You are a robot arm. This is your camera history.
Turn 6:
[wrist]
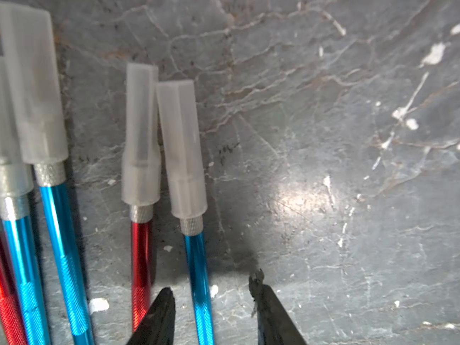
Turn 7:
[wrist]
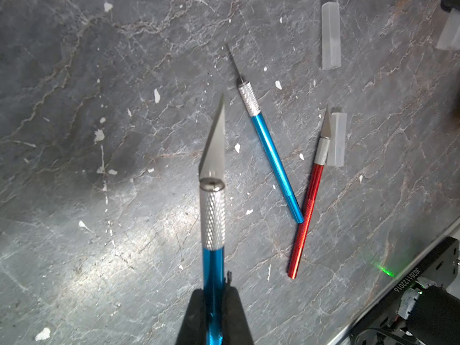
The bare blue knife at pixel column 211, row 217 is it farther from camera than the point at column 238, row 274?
Nope

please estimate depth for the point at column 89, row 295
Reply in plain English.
Looks like 5.4 inches.

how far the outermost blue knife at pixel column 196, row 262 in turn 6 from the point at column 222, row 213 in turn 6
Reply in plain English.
Around 0.8 inches, point to point.

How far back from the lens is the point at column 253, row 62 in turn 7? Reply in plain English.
I'd estimate 6.1 inches.

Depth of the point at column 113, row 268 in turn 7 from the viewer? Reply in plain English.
Roughly 5.6 inches from the viewpoint.

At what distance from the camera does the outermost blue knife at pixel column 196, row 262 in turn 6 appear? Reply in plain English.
It's roughly 3.6 inches from the lens.

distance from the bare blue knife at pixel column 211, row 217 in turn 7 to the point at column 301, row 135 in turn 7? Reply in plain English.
Around 5.3 inches.

